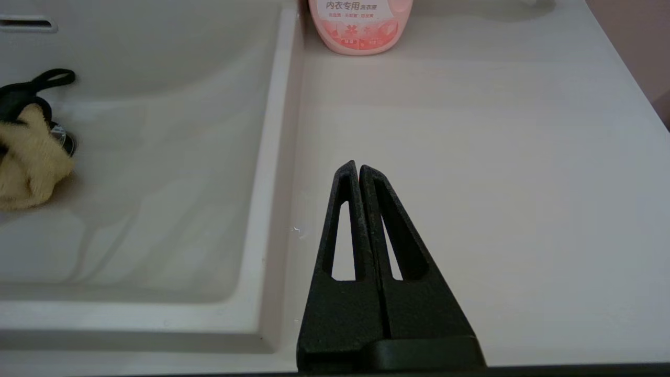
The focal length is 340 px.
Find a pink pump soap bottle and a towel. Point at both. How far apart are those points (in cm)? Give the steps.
Pink pump soap bottle: at (359, 24), depth ≈ 35.1 cm
Towel: at (35, 164), depth ≈ 33.0 cm
Difference across the image ≈ 35.5 cm
Depth difference = 35.1 − 33.0 = 2.1 cm
Distance = √(difference across the image² + depth difference²) = √(35.5² + 2.1²) = 35.6 cm
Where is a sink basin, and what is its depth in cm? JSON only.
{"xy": [143, 261], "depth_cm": 31.3}
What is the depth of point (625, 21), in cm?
49.2
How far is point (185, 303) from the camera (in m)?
0.200
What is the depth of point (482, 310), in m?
0.247
